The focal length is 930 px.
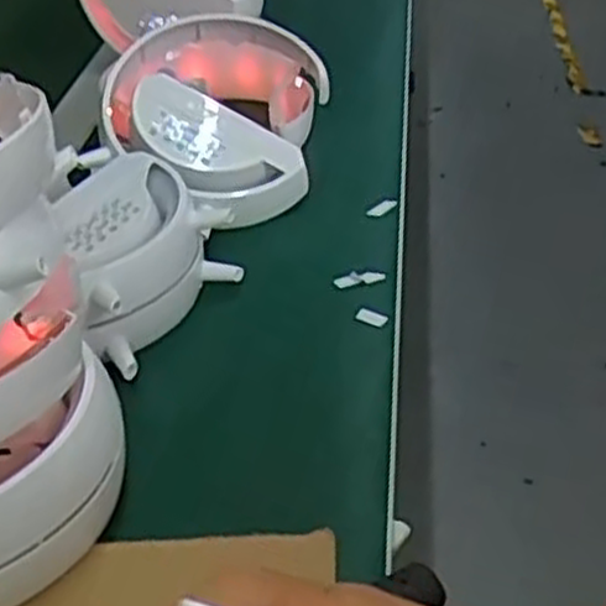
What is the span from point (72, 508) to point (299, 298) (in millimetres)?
203

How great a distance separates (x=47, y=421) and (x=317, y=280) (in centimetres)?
19.5

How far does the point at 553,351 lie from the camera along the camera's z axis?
5.199ft

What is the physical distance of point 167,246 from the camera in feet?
1.714

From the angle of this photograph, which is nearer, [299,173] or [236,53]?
[299,173]

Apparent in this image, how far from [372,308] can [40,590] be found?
235mm

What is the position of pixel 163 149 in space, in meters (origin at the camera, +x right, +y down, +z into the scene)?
(-0.089, -0.099, 0.611)

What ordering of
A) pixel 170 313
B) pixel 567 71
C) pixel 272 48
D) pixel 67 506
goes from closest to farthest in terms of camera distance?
pixel 67 506
pixel 170 313
pixel 272 48
pixel 567 71

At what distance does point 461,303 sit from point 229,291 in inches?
55.80

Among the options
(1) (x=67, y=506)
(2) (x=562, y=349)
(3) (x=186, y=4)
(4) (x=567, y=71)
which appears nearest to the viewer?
(1) (x=67, y=506)

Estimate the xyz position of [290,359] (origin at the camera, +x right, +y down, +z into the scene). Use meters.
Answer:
(-0.007, 0.031, 0.513)

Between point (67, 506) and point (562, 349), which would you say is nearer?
point (67, 506)

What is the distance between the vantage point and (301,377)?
501mm

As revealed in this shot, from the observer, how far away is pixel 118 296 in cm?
47.6

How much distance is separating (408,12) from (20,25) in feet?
2.364

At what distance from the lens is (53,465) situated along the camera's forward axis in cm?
38.0

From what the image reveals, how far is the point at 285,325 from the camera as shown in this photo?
0.531 metres

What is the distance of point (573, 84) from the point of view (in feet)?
8.066

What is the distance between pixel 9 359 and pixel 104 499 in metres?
0.075

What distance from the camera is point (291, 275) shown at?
0.563 metres

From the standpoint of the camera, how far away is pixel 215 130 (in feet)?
1.989

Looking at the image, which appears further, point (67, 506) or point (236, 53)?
point (236, 53)

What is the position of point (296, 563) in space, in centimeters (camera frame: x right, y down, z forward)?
(-0.3, 10.7, 38.0)
